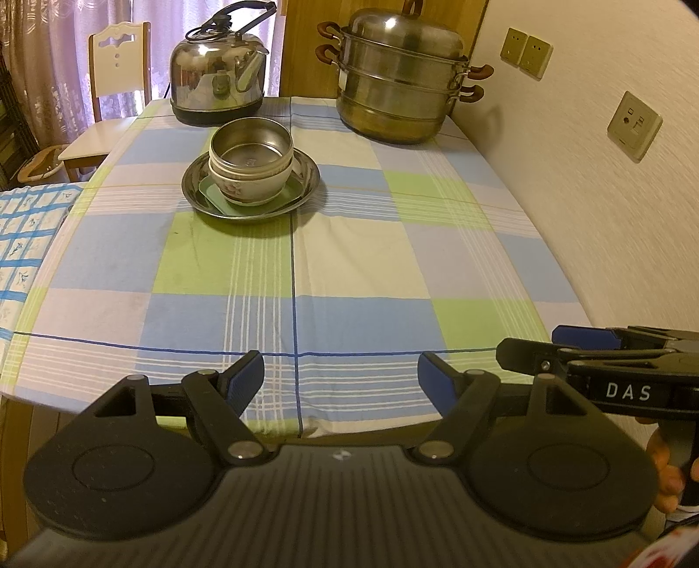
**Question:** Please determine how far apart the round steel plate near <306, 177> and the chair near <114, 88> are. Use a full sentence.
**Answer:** The straight-line distance between the round steel plate near <306, 177> and the chair near <114, 88> is 154.1 centimeters.

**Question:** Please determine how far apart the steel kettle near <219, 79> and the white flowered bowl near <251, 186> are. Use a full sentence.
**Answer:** The straight-line distance between the steel kettle near <219, 79> and the white flowered bowl near <251, 186> is 34.3 centimeters.

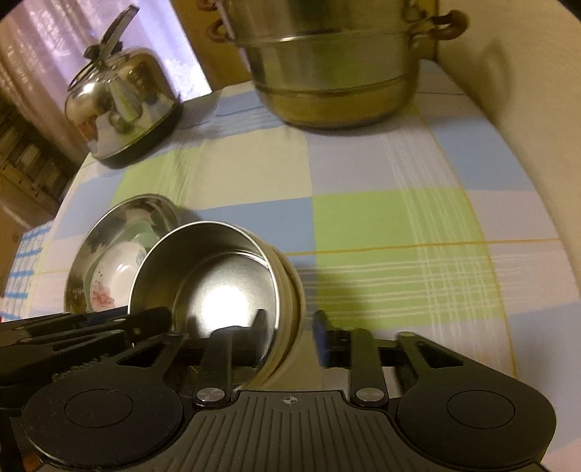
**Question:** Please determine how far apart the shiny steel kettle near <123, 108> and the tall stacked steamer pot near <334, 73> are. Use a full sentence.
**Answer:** The straight-line distance between the shiny steel kettle near <123, 108> and the tall stacked steamer pot near <334, 73> is 32.6 centimeters.

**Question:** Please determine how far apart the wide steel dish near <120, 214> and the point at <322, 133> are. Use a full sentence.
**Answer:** The straight-line distance between the wide steel dish near <120, 214> and the point at <322, 133> is 30.3 centimeters.

